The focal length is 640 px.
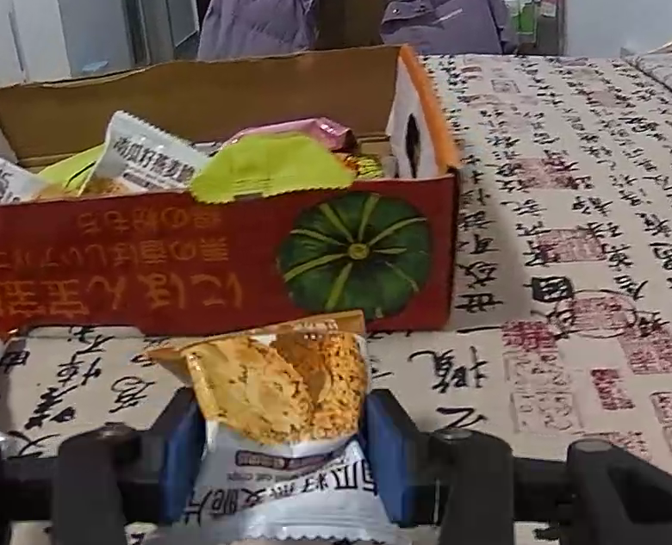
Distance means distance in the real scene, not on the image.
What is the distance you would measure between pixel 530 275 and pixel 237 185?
5.91 inches

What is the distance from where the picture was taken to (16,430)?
8.74 inches

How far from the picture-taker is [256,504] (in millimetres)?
119

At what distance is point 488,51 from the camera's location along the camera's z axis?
45.86 inches

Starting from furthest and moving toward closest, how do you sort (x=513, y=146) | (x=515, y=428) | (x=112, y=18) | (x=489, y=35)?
(x=112, y=18) → (x=489, y=35) → (x=513, y=146) → (x=515, y=428)

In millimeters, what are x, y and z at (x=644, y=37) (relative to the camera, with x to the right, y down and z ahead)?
(736, -541, 1310)

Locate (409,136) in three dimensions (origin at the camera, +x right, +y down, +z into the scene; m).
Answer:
(0.044, -0.079, 0.368)

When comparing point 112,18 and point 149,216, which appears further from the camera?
point 112,18

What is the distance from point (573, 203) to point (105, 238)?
0.855ft

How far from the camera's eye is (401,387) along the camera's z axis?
238 millimetres

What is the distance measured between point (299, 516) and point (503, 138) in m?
0.391

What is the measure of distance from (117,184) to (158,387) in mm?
96

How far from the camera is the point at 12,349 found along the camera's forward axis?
268mm

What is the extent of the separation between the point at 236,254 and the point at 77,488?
6.81 inches

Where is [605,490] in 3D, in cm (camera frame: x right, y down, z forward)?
(3.6, 2.9, 7.7)

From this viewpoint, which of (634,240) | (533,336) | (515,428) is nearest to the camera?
(515,428)

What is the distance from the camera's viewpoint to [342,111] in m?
0.443

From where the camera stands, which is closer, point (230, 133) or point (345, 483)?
point (345, 483)

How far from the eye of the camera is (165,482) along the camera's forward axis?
3.63 inches

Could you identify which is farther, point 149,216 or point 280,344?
point 149,216

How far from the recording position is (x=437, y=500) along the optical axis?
0.094 metres

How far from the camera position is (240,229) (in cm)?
23.9

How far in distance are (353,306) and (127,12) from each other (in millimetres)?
3671
